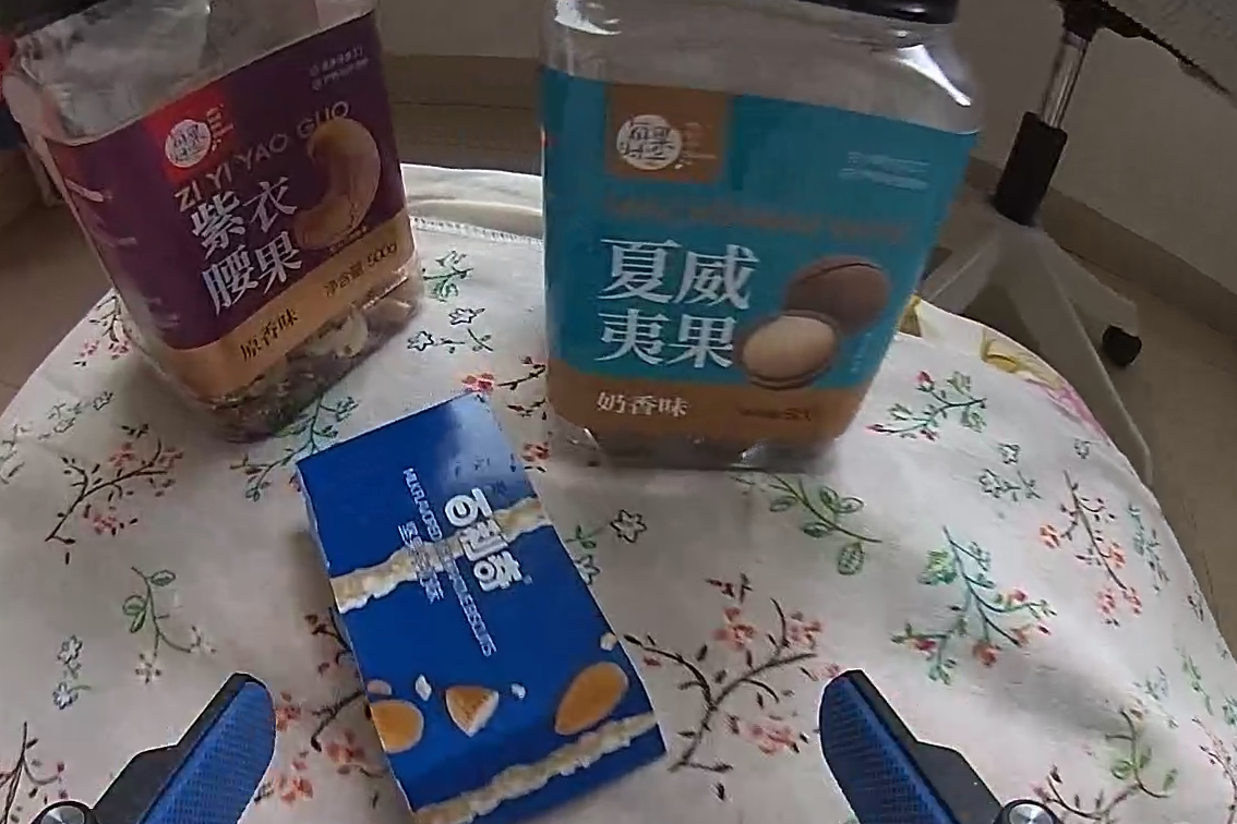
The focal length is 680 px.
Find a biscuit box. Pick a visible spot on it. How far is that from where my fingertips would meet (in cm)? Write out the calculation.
Where the fingertips would meet: pixel (556, 681), depth ≈ 12.9 cm
Biscuit box: pixel (505, 695), depth ≈ 13.4 cm
Ahead = object depth − fingertip depth = 13.4 − 12.9 = 0.5 cm
Right of the fingertips ≈ -1.0 cm
Down from the fingertips ≈ 0.5 cm
Straight-line distance = √(ahead² + right² + down²) = √(0.5² + (-1.0)² + 0.5²) = 1.2 cm
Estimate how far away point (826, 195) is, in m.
0.12
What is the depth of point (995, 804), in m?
0.07
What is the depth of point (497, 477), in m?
0.16
